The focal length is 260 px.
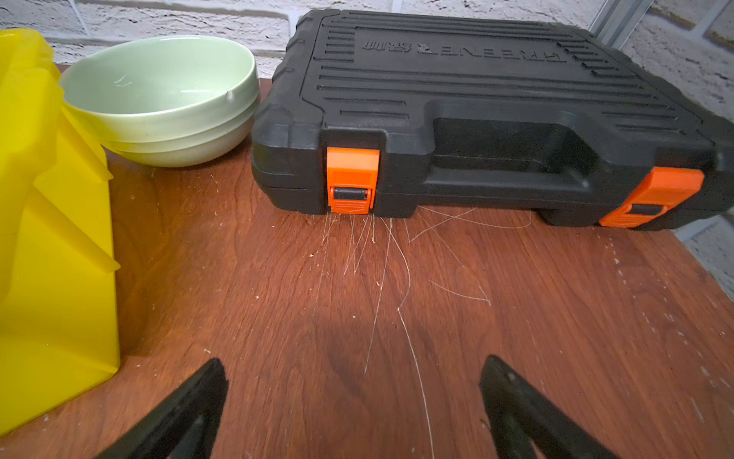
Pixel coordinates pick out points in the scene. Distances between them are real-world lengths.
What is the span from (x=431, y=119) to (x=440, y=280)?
11.2cm

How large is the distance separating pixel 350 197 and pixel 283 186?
0.05 m

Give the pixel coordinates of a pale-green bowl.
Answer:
[159,104]

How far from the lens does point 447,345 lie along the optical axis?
166mm

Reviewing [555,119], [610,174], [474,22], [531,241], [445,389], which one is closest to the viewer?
[445,389]

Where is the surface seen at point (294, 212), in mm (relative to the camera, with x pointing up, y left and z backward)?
(10, 51, -228)

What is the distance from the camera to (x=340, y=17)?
0.31 m

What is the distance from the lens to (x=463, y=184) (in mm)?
184

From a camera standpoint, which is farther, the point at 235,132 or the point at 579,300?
the point at 235,132

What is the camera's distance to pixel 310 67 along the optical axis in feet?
0.73

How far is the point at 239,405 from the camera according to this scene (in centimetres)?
14.3

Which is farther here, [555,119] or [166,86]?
[166,86]

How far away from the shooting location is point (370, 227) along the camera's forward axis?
22.0 centimetres

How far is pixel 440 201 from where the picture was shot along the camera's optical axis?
0.645 ft

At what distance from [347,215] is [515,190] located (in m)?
0.13

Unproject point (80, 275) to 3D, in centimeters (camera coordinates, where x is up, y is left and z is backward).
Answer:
(-2.6, 14.7, -13.9)

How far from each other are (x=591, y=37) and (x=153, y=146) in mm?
474

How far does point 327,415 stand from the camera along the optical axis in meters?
0.14
